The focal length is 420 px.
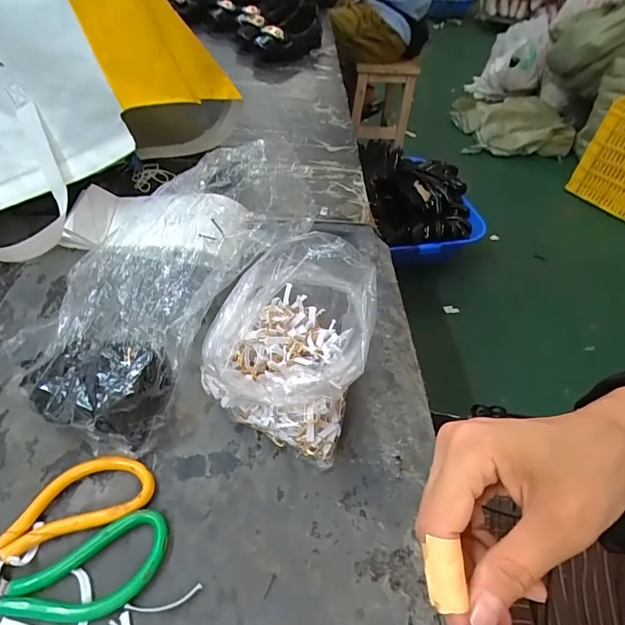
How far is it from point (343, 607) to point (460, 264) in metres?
1.411

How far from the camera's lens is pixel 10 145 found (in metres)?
0.452

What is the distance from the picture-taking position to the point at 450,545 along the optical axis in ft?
0.572

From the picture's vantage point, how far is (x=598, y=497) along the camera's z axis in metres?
0.179

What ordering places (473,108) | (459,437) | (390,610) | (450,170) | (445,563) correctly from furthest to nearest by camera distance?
(473,108)
(450,170)
(390,610)
(459,437)
(445,563)

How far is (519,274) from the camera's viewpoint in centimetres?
156.2

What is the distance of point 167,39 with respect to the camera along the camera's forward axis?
0.500 meters

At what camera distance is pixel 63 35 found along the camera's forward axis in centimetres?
41.9

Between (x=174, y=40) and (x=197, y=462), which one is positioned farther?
(x=174, y=40)

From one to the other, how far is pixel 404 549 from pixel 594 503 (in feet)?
0.561

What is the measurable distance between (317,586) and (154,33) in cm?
57.2

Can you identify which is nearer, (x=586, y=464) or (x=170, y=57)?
(x=586, y=464)

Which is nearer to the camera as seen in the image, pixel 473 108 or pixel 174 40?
pixel 174 40

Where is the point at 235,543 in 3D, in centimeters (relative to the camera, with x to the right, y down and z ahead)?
(-5.6, 16.7, 30.8)

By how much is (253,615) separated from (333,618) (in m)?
0.053

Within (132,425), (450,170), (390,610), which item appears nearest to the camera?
(390,610)

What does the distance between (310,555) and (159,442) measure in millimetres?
151

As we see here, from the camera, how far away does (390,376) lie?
1.330ft

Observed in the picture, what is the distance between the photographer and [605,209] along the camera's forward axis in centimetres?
189.4

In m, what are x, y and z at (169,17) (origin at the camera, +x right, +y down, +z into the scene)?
(-0.170, -0.352, 0.506)

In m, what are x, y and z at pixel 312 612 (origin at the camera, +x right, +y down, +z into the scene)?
(0.000, 0.200, 0.283)

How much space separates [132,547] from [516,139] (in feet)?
7.680

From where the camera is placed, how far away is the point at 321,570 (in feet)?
0.983
